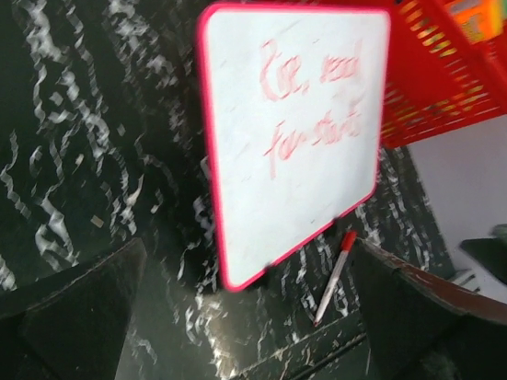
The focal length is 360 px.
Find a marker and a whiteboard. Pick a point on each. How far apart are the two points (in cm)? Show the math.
Marker: pixel (320, 308), depth ~ 48.8 cm
Whiteboard: pixel (292, 74), depth ~ 36.5 cm
Gap in the image plane ~ 28.3 cm
Depth gap = 48.8 - 36.5 = 12.3 cm
Straight-line distance = sqrt(gap in the image plane**2 + depth gap**2) = sqrt(28.3**2 + 12.3**2) = 30.9 cm
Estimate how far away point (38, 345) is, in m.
0.076
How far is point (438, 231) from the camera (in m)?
0.769
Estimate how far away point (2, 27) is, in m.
0.352
